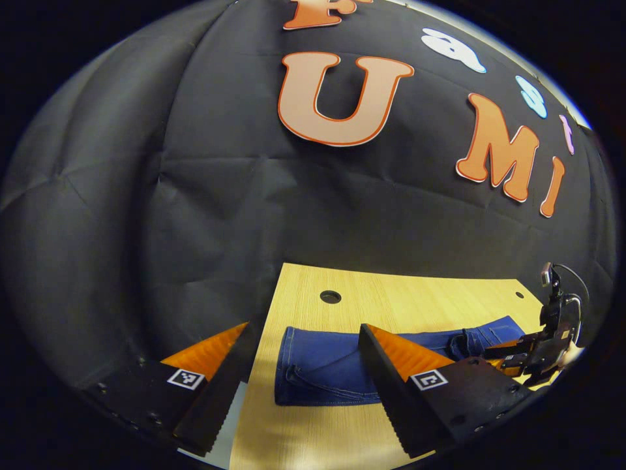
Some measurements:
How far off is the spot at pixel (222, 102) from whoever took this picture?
Maybe 344 millimeters.

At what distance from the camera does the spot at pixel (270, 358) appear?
314 millimeters or so.

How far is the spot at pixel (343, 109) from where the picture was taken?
It's 392 millimeters away.

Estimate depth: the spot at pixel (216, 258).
About 533 millimeters from the camera.

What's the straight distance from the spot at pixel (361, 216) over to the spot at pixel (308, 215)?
approx 143 millimeters

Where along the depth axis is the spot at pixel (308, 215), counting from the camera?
Roughly 545 millimeters.

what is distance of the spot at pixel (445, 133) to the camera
About 392 millimeters from the camera.

